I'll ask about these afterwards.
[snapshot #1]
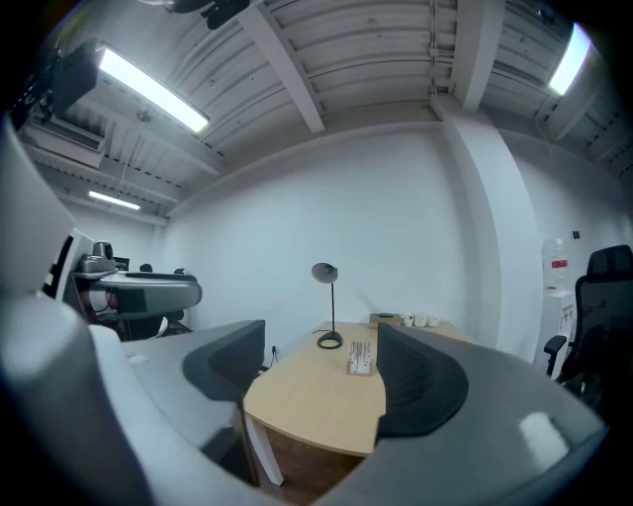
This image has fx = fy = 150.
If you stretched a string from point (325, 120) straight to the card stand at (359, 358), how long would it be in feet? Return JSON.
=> {"value_ft": 7.1}
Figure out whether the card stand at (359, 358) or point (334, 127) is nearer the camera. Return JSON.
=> {"value": "card stand at (359, 358)"}
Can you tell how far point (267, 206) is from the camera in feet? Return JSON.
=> {"value_ft": 5.5}
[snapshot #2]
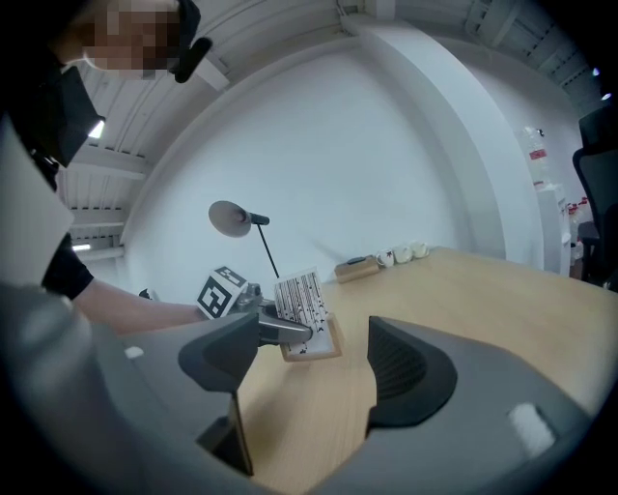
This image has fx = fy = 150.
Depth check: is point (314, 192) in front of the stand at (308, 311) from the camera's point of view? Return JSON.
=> {"value": false}
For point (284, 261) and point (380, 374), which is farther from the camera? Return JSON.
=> {"value": "point (284, 261)"}
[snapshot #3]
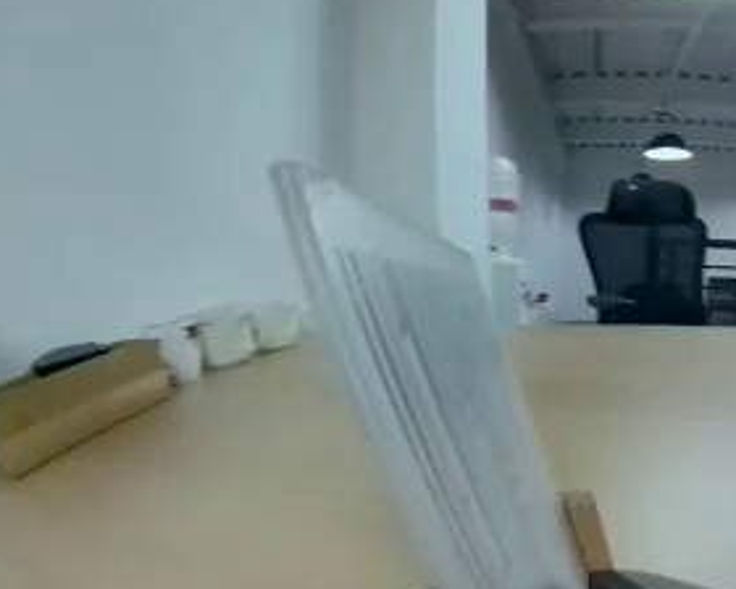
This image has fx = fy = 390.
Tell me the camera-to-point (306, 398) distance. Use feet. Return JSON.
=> {"value_ft": 1.5}
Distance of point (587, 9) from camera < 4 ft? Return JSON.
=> {"value": false}
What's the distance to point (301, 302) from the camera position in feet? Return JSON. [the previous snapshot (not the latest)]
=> {"value_ft": 0.7}
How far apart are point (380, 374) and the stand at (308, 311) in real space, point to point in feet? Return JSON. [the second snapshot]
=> {"value_ft": 0.5}
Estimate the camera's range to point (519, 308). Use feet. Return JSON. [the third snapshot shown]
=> {"value_ft": 5.5}
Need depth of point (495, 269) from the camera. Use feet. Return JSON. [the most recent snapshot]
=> {"value_ft": 5.6}
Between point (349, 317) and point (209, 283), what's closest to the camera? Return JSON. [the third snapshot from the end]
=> {"value": "point (349, 317)"}
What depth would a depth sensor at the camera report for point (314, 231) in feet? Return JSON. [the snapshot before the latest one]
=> {"value_ft": 2.9}
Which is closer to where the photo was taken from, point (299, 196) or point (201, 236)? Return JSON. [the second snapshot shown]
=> {"value": "point (299, 196)"}
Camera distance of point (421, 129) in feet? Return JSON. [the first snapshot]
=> {"value_ft": 3.6}
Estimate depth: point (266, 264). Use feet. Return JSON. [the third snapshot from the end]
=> {"value_ft": 5.1}
